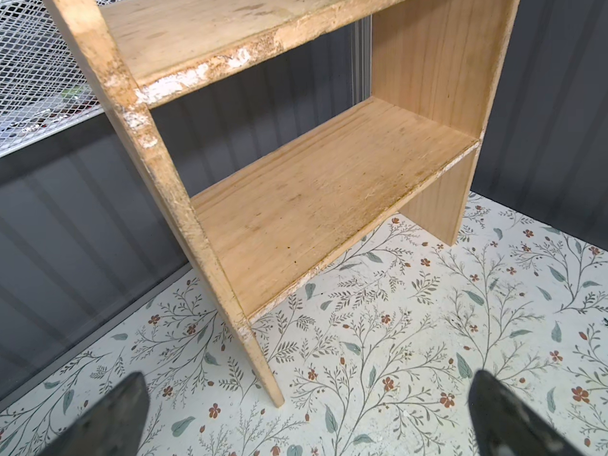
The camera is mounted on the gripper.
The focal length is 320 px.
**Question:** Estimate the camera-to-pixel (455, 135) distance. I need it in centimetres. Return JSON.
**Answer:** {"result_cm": 44.3}

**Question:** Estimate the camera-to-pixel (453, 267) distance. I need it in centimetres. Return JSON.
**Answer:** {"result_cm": 56.0}

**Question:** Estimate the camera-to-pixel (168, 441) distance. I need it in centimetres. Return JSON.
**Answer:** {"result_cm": 45.3}

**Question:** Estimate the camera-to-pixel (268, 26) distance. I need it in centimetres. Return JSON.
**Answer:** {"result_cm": 18.2}

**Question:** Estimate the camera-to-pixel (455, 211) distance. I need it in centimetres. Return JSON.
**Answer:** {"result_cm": 53.5}

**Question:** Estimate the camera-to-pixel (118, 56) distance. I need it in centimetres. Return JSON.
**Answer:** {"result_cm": 14.5}

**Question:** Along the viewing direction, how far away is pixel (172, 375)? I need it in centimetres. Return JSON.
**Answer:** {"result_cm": 50.9}

